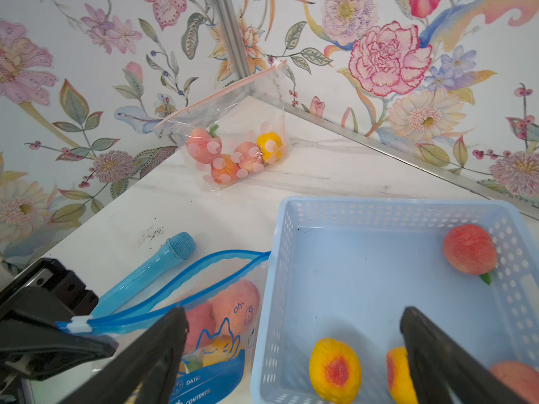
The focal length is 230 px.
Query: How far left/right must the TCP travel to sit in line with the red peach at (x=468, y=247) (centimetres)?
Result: Right 25.0 centimetres.
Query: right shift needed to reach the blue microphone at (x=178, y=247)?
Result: No.
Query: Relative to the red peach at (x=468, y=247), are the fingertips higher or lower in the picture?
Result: Lower.
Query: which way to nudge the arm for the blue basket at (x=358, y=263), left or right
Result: Right.
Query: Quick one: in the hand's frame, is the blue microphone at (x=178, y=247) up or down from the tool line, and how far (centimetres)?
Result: Down 17.3 centimetres.
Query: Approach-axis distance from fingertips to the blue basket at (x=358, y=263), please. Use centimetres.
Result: 23.1 centimetres.
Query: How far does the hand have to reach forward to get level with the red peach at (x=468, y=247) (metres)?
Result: 0.195 metres.
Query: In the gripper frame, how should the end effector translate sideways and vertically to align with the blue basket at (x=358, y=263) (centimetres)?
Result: Right 11.0 centimetres, then down 18.0 centimetres.
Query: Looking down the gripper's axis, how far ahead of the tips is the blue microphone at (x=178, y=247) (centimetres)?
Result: 25.8 centimetres.
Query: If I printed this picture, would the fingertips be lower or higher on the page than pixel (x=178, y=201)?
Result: Lower.
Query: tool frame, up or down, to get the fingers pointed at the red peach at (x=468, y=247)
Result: Down.
